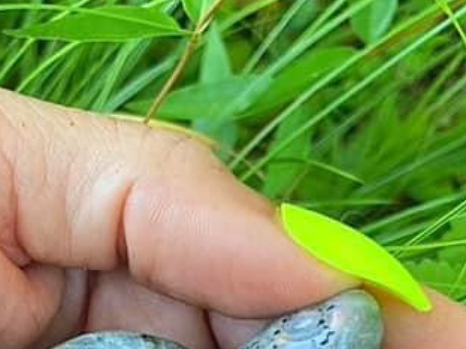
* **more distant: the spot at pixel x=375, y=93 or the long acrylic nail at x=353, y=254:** the spot at pixel x=375, y=93
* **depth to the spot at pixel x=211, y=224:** 26.5 centimeters
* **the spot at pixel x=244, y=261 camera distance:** 26.6 centimeters
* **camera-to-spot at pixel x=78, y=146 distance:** 27.2 centimeters
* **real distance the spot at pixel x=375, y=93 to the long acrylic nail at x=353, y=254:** 9.9 centimeters
